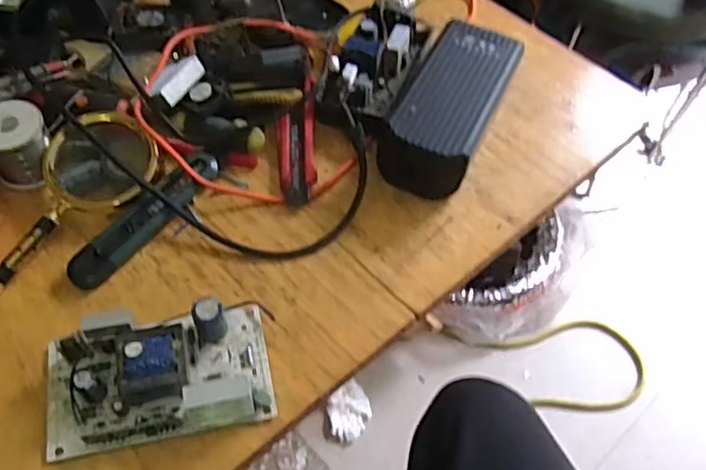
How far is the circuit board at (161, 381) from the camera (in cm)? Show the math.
Edges: (46, 395), (268, 356)
True size ≈ 15.0 cm
Size in pixels = √((268 - 46)² + (395 - 356)²) = 225 px
Focal length ≈ 620 px
Distance = focal length · true size / size in pixels = 620 · 15.0 / 225 = 41.3 cm
